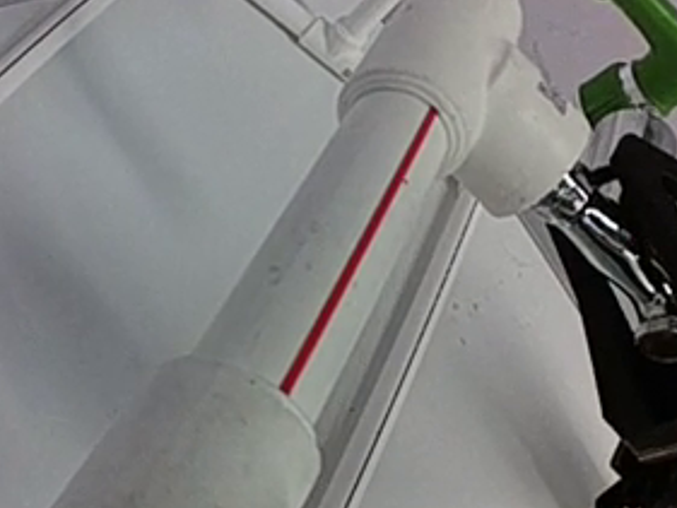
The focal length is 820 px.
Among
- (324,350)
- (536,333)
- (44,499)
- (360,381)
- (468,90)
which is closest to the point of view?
(324,350)

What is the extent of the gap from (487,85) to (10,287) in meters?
0.407

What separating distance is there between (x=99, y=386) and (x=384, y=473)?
0.755 ft

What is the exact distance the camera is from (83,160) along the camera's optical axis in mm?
582

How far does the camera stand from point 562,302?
826 mm

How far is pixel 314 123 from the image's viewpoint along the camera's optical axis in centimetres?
72.9

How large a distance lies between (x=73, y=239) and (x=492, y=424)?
38.6 cm

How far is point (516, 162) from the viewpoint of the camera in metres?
0.203

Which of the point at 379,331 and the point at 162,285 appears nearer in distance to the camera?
the point at 162,285

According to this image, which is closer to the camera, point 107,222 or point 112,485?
point 112,485

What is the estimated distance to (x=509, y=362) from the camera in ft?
2.442

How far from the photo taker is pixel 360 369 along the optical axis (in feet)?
2.096

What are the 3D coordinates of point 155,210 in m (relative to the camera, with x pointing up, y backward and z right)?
(0.032, -0.598, -0.136)

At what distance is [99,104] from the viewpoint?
609 mm

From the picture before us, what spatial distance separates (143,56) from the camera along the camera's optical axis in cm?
65.5

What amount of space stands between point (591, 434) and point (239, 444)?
715 millimetres

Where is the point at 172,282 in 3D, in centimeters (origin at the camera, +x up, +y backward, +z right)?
(-2.1, -58.1, -11.9)
